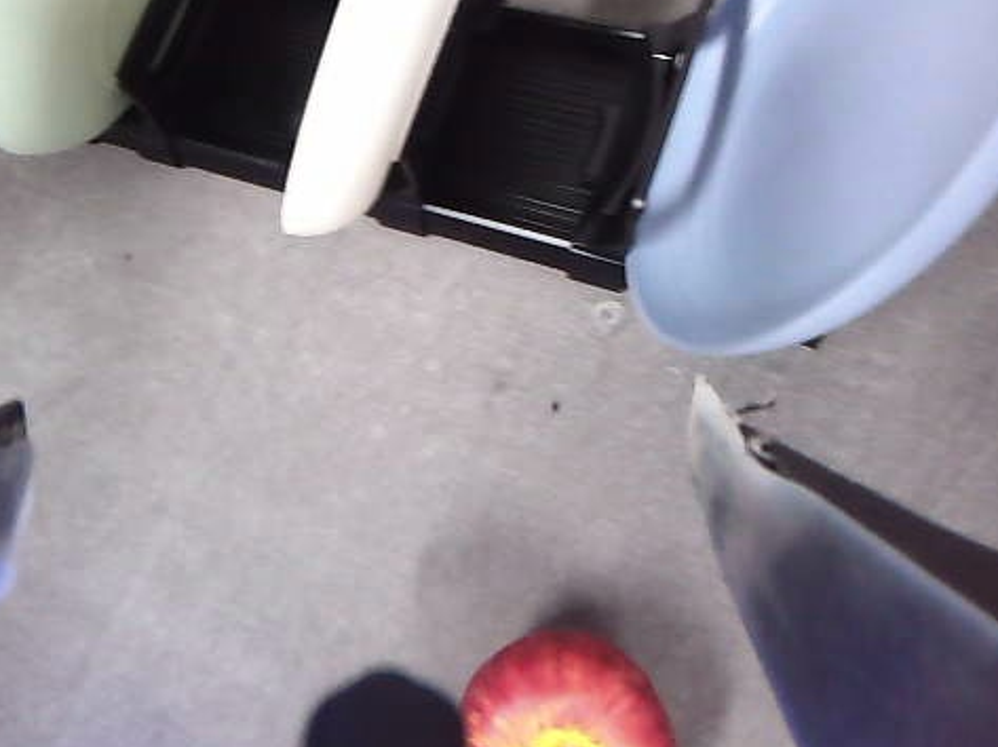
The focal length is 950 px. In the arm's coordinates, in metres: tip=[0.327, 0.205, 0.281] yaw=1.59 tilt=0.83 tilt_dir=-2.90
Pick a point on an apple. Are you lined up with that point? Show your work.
Apple: pixel (558, 693)
Spot straight below the gripper: (519, 595)
Error right in the picture ~ 0.015 m
Error up in the picture ~ -0.034 m
Picture right, in the arm's axes = (cos(yaw), sin(yaw)) = (cos(1.59), sin(1.59)) = (-0.019, 1.000)
Picture up, in the arm's axes = (-sin(yaw), cos(yaw)) = (-1.000, -0.019)
Move = error right * picture right + error up * picture up = 0.015 * (-0.019, 1.000) + (-0.034) * (-1.000, -0.019) = (0.034, 0.016) m
Target = tip + move = (0.327, 0.205) + (0.034, 0.016) = (0.361, 0.221) m
Length of the move = sqrt(0.034**2 + 0.016**2) = 0.038 m
Lined up (within 0.02 m)? 0.038 >= 0.02, so no
